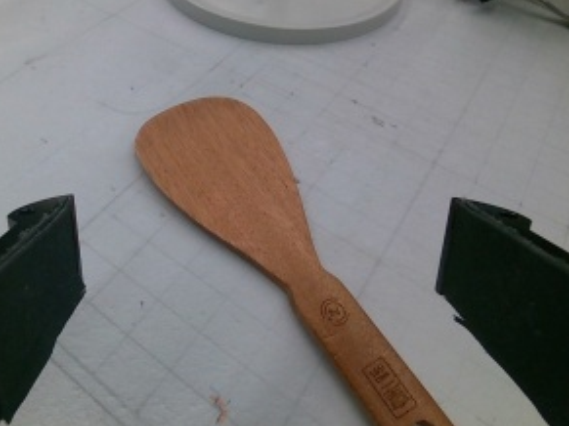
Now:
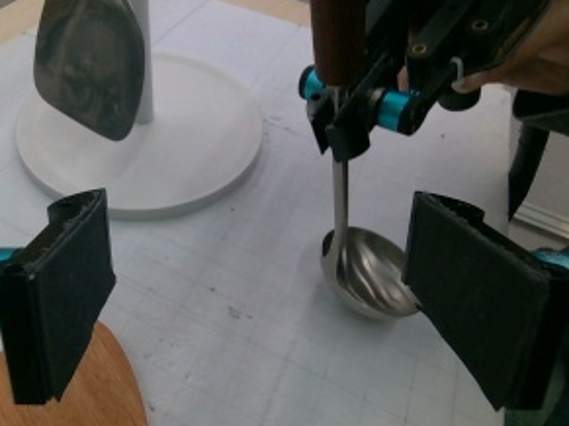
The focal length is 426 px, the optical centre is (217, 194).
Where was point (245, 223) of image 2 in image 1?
[387, 55]
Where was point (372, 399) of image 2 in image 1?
[529, 206]
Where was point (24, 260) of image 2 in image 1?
on the gripper
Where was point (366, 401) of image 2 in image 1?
[523, 207]
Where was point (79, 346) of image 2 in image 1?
on the gripper
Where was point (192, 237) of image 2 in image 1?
[332, 60]
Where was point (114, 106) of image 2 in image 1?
out of view
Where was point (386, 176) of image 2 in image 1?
[542, 34]
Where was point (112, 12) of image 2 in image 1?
out of view
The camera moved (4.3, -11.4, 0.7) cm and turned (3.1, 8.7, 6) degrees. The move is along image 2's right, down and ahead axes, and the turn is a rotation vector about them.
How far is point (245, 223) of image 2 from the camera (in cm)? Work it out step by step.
Same point in image 1: (387, 55)
Lens distortion: small
Corrected for the turn = (387, 55) rotated by (-3.1, -8.7, -6) degrees = (301, 73)
Shift in y = 73 - 223 = -150 px
Pixels from centre = 73 - 194 = -121 px
Depth = (focal length * move down - pixels from centre * move ahead) / shift = (426 * (-11.4) - (-121) * 0.7) / (-150) = (-4856.4 - (-84.7)) / (-150) = -4771.7 / (-150) = 31.8 cm
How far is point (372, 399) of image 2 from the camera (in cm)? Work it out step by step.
Same point in image 1: (529, 206)
Lens distortion: small
Corrected for the turn = (529, 206) rotated by (-3.1, -8.7, -6) degrees = (440, 200)
Shift in y = 200 - 399 = -199 px
Pixels from centre = 200 - 194 = 6 px
Depth = (focal length * move down - pixels from centre * move ahead) / shift = (426 * (-11.4) - 6 * 0.7) / (-199) = (-4856.4 - 4.2) / (-199) = -4860.6 / (-199) = 24.4 cm
